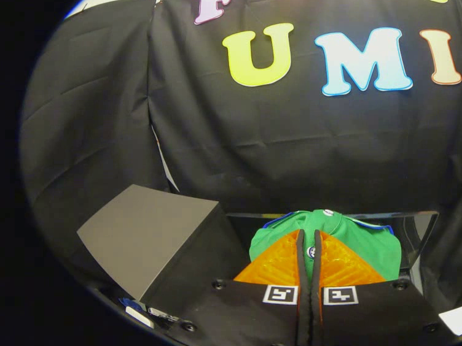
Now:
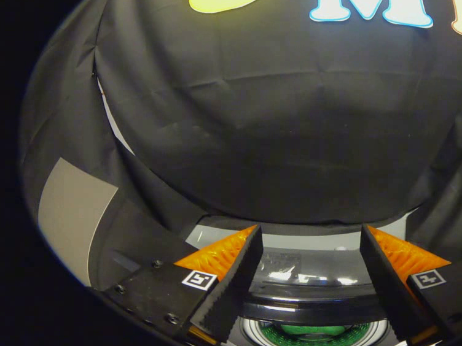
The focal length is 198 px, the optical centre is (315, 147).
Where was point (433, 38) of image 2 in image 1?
[415, 95]
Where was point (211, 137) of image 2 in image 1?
[252, 185]
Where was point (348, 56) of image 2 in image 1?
[352, 122]
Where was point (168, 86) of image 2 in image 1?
[215, 143]
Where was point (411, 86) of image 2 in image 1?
[403, 138]
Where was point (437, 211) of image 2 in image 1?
[445, 237]
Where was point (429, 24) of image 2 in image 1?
[409, 85]
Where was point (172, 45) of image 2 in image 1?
[217, 110]
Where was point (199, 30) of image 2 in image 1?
[242, 101]
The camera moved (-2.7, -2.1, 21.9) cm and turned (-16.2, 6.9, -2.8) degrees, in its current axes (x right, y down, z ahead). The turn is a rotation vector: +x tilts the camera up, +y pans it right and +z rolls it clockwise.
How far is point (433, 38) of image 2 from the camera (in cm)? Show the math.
Match in image 1: (415, 95)
Lens distortion: too large to triangulate
Depth: about 44.2 cm
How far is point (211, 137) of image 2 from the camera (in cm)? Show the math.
Match in image 1: (252, 185)
Lens distortion: too large to triangulate
Depth: about 67.8 cm
